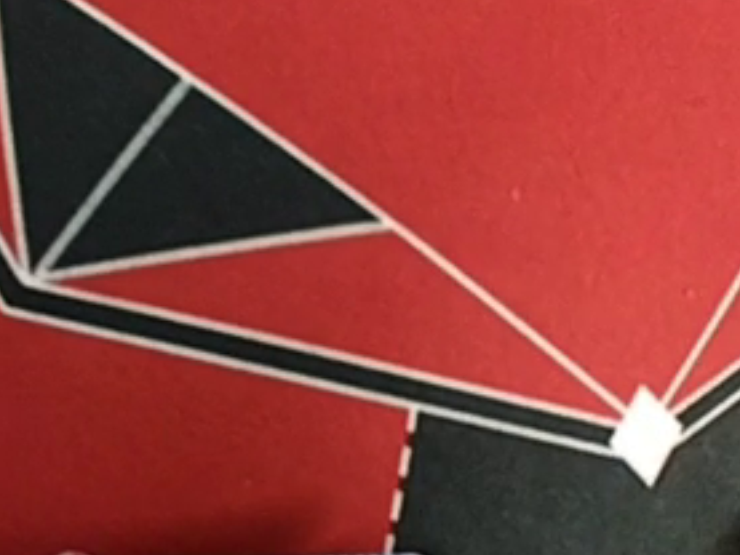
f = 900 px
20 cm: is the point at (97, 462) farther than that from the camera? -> no
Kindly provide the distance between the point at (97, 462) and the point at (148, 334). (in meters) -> 0.022 m
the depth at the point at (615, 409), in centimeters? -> 15.6 cm
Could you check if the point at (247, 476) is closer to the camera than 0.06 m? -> no
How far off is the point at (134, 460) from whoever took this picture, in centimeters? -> 13.7 cm
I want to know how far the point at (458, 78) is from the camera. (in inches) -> 6.0 in
